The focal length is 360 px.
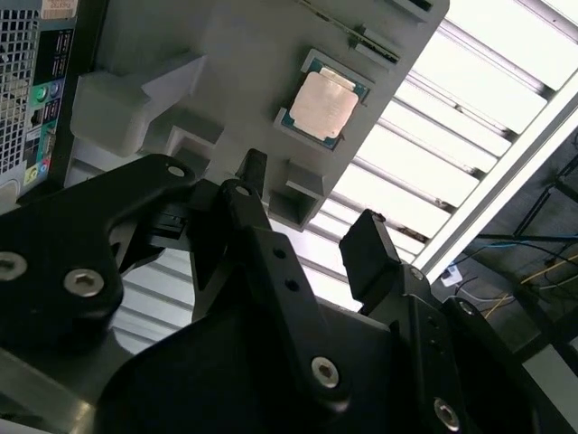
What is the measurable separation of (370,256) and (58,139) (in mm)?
282

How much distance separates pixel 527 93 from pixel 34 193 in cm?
40.9

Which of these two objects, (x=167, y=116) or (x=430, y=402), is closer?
(x=430, y=402)

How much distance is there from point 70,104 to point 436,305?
0.30 meters

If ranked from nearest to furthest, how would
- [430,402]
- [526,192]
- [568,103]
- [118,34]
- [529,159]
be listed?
[430,402] → [118,34] → [568,103] → [529,159] → [526,192]

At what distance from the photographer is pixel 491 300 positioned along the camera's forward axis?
146.6 cm

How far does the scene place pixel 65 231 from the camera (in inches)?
2.74

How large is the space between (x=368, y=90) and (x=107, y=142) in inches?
7.42

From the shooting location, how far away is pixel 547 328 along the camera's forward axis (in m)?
1.23

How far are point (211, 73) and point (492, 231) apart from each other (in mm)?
1312

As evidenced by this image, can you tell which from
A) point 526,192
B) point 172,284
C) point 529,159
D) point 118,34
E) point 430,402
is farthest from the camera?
point 526,192

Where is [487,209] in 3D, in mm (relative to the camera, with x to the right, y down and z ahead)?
(188, -5, 334)

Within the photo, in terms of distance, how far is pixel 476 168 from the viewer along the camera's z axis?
1.041 ft

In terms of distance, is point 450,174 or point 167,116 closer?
point 167,116

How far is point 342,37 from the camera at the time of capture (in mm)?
260

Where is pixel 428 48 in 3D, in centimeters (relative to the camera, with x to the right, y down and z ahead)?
(10.7, -12.6, 26.8)

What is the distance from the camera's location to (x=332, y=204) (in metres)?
0.34

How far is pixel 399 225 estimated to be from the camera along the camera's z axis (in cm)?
34.8

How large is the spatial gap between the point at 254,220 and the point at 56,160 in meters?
0.28

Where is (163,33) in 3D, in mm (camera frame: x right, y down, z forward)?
(-92, -134, 261)

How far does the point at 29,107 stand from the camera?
241 mm

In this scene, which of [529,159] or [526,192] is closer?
[529,159]

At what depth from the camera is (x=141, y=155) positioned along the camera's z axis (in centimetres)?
31.7
